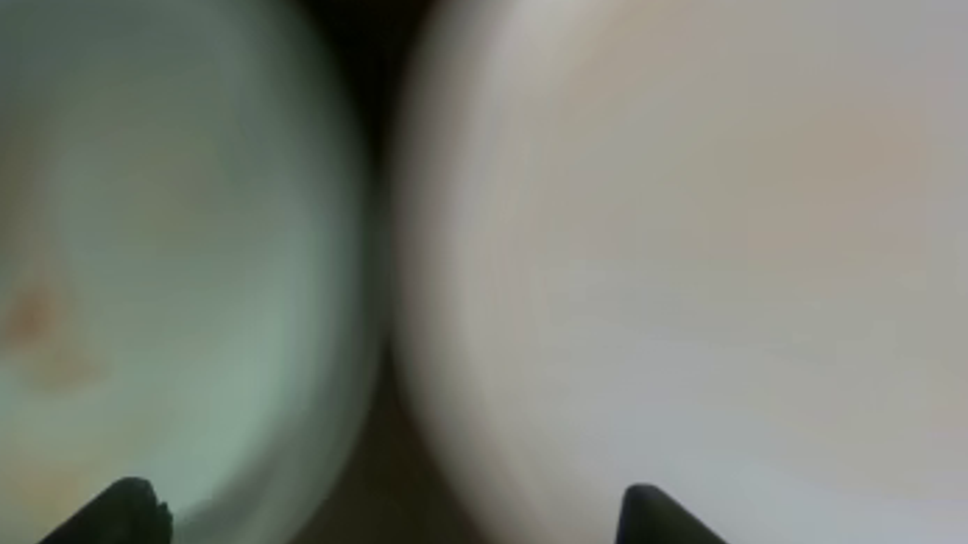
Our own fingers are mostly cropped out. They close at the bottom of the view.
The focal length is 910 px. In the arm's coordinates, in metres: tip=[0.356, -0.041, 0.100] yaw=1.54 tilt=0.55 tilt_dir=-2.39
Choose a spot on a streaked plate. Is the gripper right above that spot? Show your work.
Streaked plate: pixel (54, 227)
Going straight down, the gripper lands at: (585, 337)
Offset right in the picture ~ -0.146 m
Offset up in the picture ~ 0.018 m
Picture right, in the arm's axes = (cos(yaw), sin(yaw)) = (cos(1.54), sin(1.54)) = (0.031, 1.000)
Picture up, in the arm's axes = (-sin(yaw), cos(yaw)) = (-1.000, 0.031)
Move = offset right * picture right + offset up * picture up = -0.146 * (0.031, 1.000) + 0.018 * (-1.000, 0.031) = (-0.023, -0.145) m
Goal = tip + move = (0.356, -0.041) + (-0.023, -0.145) = (0.333, -0.186) m
Distance to move = sqrt((-0.023)**2 + (-0.145)**2) = 0.147 m
Lined up (within 0.02 m)? 0.147 >= 0.02, so no
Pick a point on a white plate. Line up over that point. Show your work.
White plate: pixel (841, 199)
Going straight down, the gripper lands at: (585, 337)
Offset right in the picture ~ 0.048 m
Offset up in the picture ~ 0.030 m
Picture right, in the arm's axes = (cos(yaw), sin(yaw)) = (cos(1.54), sin(1.54)) = (0.031, 1.000)
Picture up, in the arm's axes = (-sin(yaw), cos(yaw)) = (-1.000, 0.031)
Move = offset right * picture right + offset up * picture up = 0.048 * (0.031, 1.000) + 0.030 * (-1.000, 0.031) = (-0.029, 0.049) m
Goal = tip + move = (0.356, -0.041) + (-0.029, 0.049) = (0.327, 0.008) m
Distance to move = sqrt((-0.029)**2 + 0.049**2) = 0.057 m
Already lined up (within 0.02 m)? 0.057 >= 0.02, so no
